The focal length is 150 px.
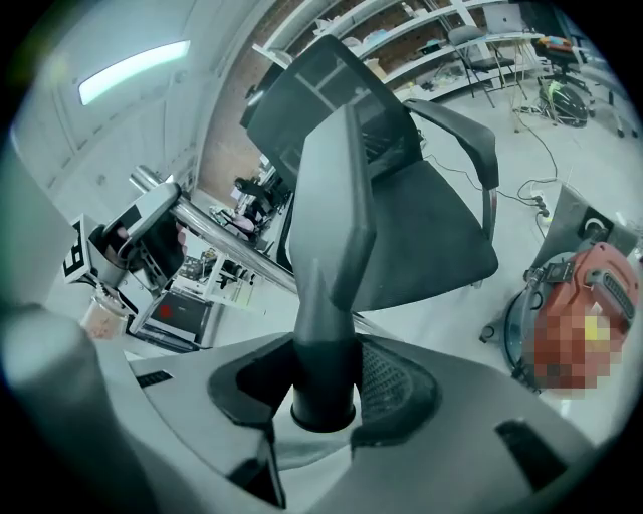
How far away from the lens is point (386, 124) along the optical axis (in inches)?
13.72

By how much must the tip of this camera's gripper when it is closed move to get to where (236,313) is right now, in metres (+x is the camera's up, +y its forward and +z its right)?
(-1.073, 2.784, -1.874)

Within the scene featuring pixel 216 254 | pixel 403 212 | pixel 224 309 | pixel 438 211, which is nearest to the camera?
pixel 438 211

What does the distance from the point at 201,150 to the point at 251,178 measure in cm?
164.1

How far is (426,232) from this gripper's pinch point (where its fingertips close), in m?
0.38

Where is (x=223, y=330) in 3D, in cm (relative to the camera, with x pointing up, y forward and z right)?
(-176.7, 324.1, -256.1)

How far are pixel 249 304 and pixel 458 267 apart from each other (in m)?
2.86

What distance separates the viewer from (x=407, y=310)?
2.435 feet

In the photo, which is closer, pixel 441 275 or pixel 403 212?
pixel 441 275

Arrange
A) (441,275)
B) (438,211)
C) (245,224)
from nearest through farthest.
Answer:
(441,275) → (438,211) → (245,224)

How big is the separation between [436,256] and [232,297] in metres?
2.86

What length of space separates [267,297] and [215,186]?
14.643 feet

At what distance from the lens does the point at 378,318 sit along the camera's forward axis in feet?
2.78

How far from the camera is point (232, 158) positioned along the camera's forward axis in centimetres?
307.0

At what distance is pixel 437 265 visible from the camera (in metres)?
0.30

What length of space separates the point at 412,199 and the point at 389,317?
0.65 meters

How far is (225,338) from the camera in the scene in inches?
114.29

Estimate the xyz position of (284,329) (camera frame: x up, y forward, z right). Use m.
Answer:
(-0.728, 1.503, -0.424)

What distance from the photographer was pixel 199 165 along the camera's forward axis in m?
3.31

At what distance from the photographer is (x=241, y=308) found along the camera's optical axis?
1.70 m

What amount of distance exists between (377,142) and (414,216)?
272mm

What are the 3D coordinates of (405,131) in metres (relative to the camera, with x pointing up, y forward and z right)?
(0.387, 0.340, 0.239)

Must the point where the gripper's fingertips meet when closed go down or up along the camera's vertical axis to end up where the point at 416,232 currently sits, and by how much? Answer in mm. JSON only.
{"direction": "up", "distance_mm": 129}

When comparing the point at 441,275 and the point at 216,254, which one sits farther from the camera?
the point at 216,254

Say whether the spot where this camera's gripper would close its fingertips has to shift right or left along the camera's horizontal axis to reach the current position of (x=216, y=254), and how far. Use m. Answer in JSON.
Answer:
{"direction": "left", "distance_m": 1.314}

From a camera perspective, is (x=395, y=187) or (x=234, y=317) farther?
(x=234, y=317)

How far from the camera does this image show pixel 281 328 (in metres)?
1.54
